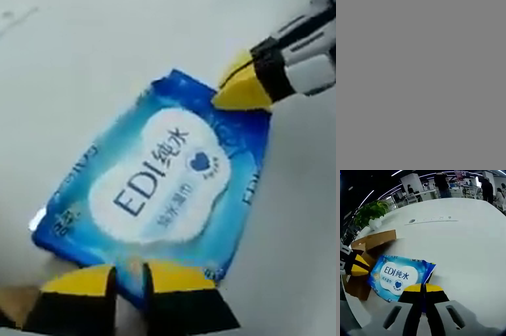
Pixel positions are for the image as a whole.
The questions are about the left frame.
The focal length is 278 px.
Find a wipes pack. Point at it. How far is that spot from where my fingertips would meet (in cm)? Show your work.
Where the fingertips would meet: at (126, 247), depth ≈ 12.4 cm
Wipes pack: at (160, 180), depth ≈ 17.7 cm
Ahead = object depth − fingertip depth = 17.7 − 12.4 = 5.3 cm
Right of the fingertips ≈ 2.1 cm
Down from the fingertips ≈ -2.5 cm
Distance = √(ahead² + right² + down²) = √(5.3² + 2.1² + (-2.5)²) = 6.2 cm
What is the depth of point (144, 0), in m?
0.368
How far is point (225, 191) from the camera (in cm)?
17.8
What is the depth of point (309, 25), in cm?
16.0
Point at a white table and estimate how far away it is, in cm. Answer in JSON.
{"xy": [29, 25], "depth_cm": 33.5}
